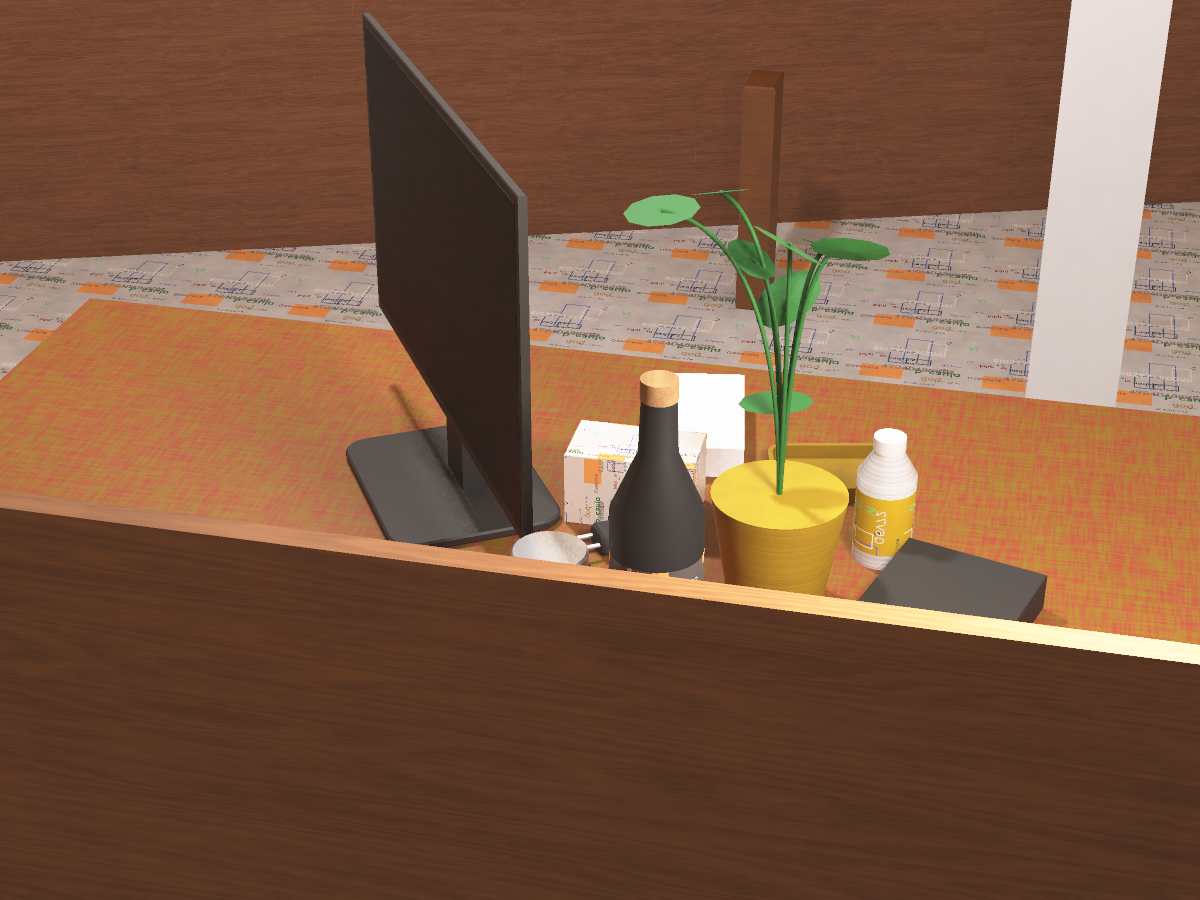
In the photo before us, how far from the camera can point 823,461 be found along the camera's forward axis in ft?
6.65

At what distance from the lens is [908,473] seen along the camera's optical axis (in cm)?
181.7

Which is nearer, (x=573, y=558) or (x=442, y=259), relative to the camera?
(x=573, y=558)

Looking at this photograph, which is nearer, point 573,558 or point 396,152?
point 573,558

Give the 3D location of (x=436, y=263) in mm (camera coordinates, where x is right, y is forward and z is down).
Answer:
(-152, 1870, -174)

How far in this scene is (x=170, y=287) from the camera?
14.873 feet

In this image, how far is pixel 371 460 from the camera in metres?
2.01

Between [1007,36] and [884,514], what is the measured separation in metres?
3.15

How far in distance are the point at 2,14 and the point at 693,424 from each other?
2.89 m

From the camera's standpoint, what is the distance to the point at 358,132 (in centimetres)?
462.1

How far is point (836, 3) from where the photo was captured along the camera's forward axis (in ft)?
15.16

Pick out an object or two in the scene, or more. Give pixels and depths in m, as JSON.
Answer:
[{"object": "monitor", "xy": [449, 319], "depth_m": 1.857}]

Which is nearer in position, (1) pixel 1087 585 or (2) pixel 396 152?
(1) pixel 1087 585

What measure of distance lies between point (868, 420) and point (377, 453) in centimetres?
51.4

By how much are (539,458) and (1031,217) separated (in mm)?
3126

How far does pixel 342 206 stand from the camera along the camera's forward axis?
4702mm

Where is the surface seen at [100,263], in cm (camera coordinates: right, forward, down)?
(-115.6, 465.0, -43.2)

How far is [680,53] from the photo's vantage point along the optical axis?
15.191ft
